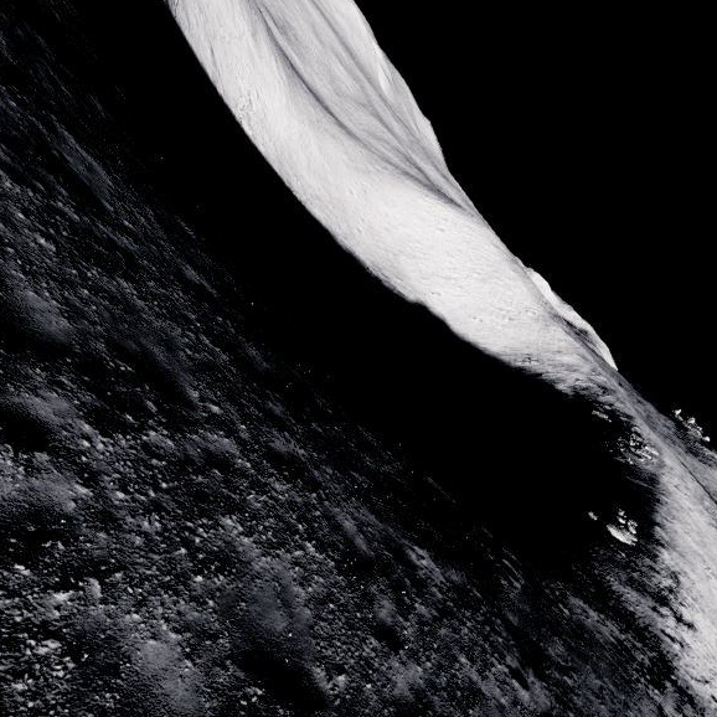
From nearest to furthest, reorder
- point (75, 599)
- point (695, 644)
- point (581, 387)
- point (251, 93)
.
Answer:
point (75, 599)
point (695, 644)
point (251, 93)
point (581, 387)

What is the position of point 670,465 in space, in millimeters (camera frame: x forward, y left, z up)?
(54847, -44055, -15223)

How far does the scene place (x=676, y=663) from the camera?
20826mm

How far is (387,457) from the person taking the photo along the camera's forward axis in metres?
11.5

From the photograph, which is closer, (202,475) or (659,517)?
(202,475)

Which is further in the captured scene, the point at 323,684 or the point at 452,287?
the point at 452,287

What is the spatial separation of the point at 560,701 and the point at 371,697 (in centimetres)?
793

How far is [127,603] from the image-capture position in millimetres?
3558

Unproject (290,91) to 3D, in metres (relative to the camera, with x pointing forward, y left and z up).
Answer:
(67.69, 11.12, 44.20)

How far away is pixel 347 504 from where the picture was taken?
7755mm

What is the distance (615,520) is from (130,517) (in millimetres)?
36540

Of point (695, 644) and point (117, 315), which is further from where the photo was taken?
point (695, 644)

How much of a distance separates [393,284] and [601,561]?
55.0m

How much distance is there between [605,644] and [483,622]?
1081 centimetres

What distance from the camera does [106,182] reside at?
7.87 metres

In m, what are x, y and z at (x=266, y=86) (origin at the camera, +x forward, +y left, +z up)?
(60.86, 13.68, 40.43)

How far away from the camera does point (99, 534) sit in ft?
12.2

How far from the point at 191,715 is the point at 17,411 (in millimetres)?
3222

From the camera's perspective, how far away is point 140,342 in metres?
5.84

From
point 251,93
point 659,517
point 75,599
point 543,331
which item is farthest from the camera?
point 543,331

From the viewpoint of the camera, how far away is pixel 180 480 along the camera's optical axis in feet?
16.0

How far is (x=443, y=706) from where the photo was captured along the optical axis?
20.4ft

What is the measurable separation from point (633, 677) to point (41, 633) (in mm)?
21009
